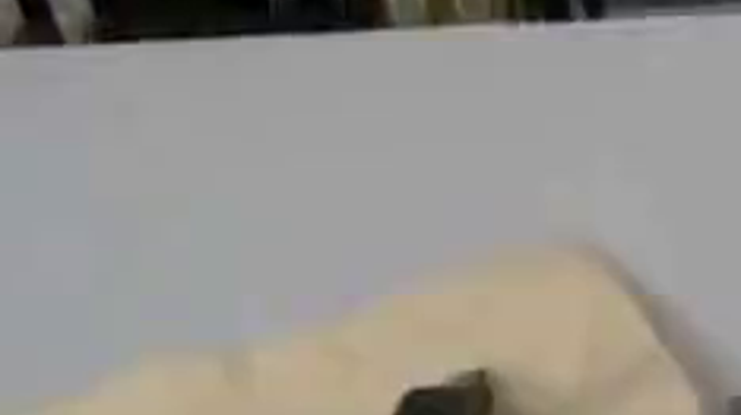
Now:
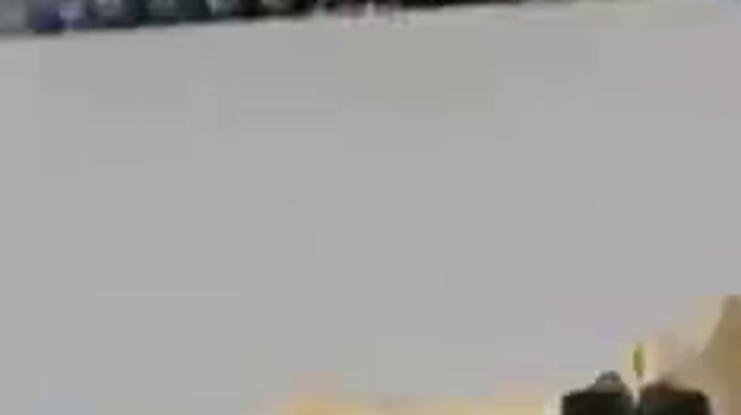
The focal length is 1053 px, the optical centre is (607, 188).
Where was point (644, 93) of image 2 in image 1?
[596, 288]
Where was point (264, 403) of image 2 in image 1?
out of view
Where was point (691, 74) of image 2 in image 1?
[679, 234]
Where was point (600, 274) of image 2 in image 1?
out of view
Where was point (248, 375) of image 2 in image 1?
out of view
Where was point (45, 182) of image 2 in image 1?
out of view
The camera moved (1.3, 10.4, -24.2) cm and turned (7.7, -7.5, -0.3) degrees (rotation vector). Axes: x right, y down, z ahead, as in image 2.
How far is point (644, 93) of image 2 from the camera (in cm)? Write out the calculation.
Same point in image 1: (596, 288)
Lens distortion: small
With the camera's turn undone = (596, 288) rotated by (-7.7, 7.5, 0.3) degrees = (735, 435)
Parallax in y = 435 - 93 = 342 px
Pixels from centre = 435 - 188 = 247 px
Depth = (focal length · move down - pixels from centre · move ahead) / parallax = (1053 · 10.4 - 247 · (-24.2)) / 342 = (10951.2 - (-5977.4)) / 342 = 16928.6 / 342 = 49.5 cm
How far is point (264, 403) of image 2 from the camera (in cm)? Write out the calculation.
Same point in image 1: out of view, so can't triangulate
Depth by eye ≈ 32.0 cm
